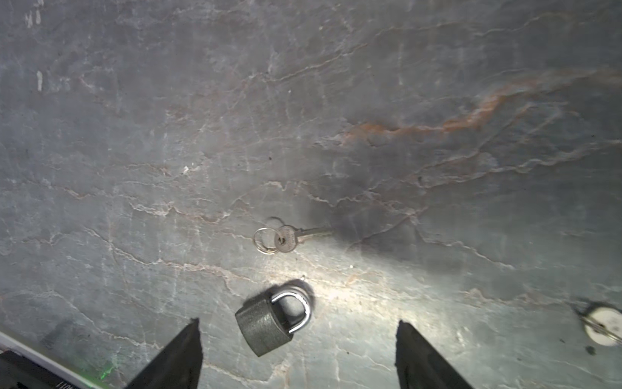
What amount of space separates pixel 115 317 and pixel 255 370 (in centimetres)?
13.0

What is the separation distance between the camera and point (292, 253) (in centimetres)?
17.3

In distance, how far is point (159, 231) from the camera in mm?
194

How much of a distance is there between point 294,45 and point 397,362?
16.5 centimetres

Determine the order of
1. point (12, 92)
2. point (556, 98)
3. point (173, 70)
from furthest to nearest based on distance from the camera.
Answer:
point (12, 92), point (173, 70), point (556, 98)

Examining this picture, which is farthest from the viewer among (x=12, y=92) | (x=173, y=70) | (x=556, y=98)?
(x=12, y=92)

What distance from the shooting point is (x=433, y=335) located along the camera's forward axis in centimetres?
15.8

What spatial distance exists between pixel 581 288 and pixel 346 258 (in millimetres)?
122

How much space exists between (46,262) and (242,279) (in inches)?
7.80

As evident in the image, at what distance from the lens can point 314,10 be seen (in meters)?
0.157

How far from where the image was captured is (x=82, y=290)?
8.48 inches

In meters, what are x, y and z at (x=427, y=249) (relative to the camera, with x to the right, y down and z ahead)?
(0.069, 0.030, 0.155)

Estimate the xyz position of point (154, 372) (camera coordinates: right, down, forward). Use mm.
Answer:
(-45, 48, 72)

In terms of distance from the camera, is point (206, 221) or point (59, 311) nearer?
point (206, 221)

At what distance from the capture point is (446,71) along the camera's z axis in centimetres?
14.5

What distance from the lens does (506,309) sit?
149mm

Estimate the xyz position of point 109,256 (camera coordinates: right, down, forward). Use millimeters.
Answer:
(-170, 49, 206)

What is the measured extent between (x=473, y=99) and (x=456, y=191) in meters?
0.048

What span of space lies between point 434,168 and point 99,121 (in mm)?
250

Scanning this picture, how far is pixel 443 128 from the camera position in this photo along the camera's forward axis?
0.486ft

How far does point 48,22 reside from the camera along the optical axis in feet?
0.656

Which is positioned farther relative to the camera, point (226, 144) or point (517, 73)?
point (226, 144)

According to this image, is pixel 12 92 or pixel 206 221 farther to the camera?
pixel 12 92
